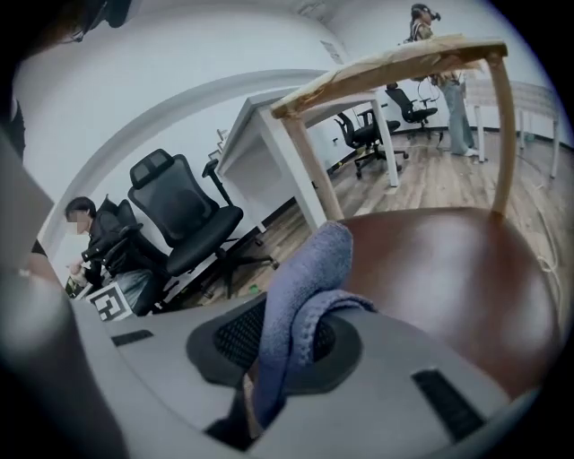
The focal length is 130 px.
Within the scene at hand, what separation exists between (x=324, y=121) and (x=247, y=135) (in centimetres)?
176.9

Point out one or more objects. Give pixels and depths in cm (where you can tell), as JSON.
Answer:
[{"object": "black office chair", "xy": [184, 224], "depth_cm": 87.7}, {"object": "white desk", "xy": [268, 125], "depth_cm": 30.0}, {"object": "seat", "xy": [448, 261]}, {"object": "cloth", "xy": [300, 301], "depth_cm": 7.9}]

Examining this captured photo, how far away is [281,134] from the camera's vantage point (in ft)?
1.061

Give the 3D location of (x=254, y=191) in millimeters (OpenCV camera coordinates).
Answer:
(-260, -372, 1283)

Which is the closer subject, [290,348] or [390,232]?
[290,348]

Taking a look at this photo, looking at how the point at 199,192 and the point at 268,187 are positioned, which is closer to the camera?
the point at 199,192

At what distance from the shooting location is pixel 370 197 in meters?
0.945

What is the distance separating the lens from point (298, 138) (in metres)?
0.205

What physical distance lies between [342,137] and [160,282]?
2716 mm

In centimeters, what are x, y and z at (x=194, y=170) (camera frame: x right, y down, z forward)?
(-73.6, -49.8, 98.3)

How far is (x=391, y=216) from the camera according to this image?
0.208 meters

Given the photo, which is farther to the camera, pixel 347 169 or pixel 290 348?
pixel 347 169

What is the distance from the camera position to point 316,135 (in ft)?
4.962

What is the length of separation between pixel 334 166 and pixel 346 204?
103.9 centimetres

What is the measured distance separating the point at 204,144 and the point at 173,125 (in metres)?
0.334

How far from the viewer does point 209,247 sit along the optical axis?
1.954 ft

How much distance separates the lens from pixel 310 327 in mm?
72

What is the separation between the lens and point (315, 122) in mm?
978
